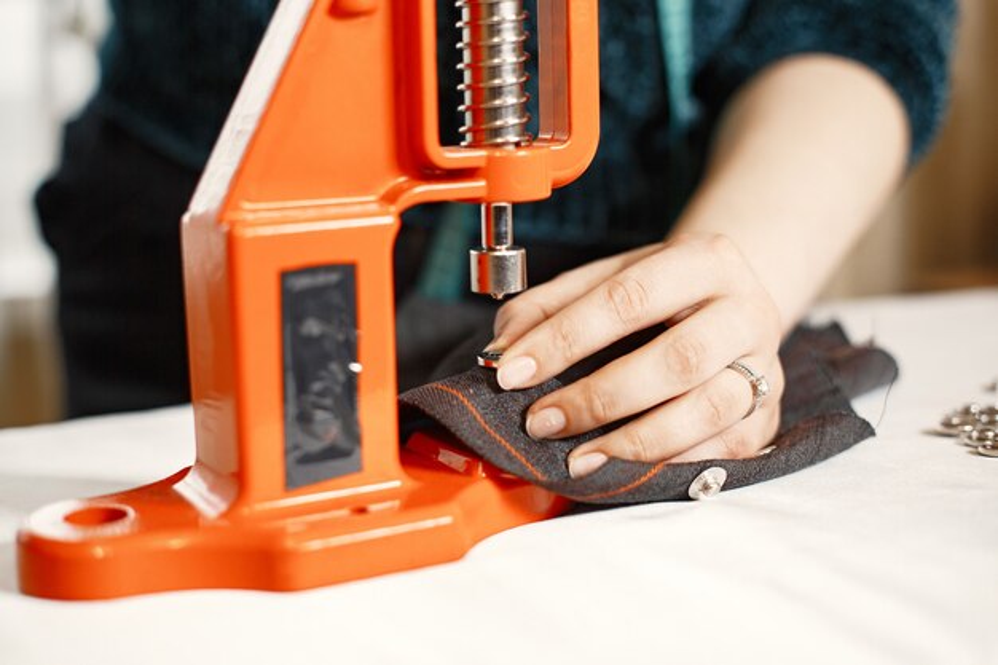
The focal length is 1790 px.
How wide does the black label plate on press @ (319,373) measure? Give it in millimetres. 23 mm.
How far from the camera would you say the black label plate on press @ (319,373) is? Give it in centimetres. 57.3 cm.
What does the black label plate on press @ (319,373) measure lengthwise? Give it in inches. 2.7 in.
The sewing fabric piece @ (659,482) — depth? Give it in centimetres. 59.9 cm.
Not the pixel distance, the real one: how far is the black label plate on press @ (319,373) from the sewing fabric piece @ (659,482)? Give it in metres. 0.120 m.
